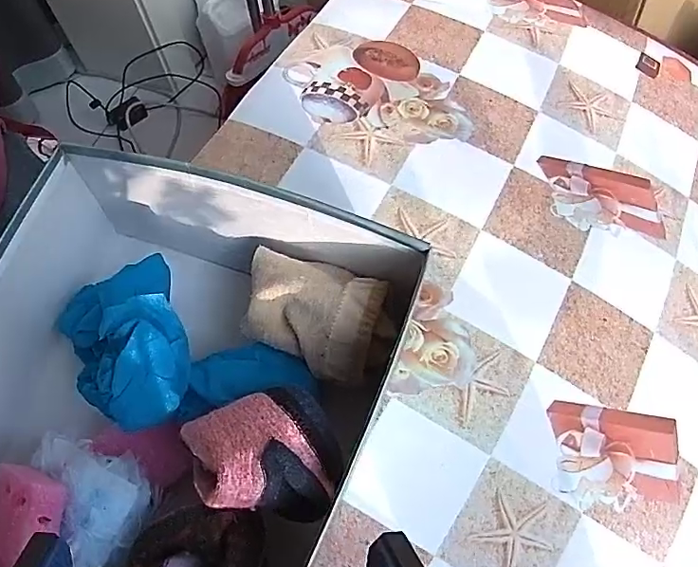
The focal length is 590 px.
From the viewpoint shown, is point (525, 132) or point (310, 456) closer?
point (310, 456)

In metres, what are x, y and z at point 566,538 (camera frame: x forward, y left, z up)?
(0.286, -0.127, -0.131)

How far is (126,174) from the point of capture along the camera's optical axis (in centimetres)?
28.9

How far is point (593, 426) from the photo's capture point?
314 mm

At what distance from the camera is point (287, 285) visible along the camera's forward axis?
0.279 meters

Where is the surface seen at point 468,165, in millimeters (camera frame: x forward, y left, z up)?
(388, -83, 81)

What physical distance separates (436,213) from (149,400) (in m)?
0.212

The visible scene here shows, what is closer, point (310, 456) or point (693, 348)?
point (310, 456)

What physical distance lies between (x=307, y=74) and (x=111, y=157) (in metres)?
0.195

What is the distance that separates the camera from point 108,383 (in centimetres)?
25.4

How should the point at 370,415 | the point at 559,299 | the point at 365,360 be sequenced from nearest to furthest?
the point at 370,415
the point at 365,360
the point at 559,299

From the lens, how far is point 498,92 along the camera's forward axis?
0.418 metres

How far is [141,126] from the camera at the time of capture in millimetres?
1096

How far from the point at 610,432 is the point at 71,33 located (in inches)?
47.52

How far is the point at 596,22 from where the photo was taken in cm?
45.0

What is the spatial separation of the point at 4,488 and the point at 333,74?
355 millimetres

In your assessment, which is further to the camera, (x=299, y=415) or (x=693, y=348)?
(x=693, y=348)

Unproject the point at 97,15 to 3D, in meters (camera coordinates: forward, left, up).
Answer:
(0.989, 0.453, 0.548)

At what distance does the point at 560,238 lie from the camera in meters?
0.365

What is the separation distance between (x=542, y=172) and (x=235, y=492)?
11.60 inches

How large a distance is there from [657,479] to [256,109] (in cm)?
35.8

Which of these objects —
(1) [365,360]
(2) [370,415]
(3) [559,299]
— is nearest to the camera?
(2) [370,415]

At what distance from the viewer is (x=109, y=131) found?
1.096 meters
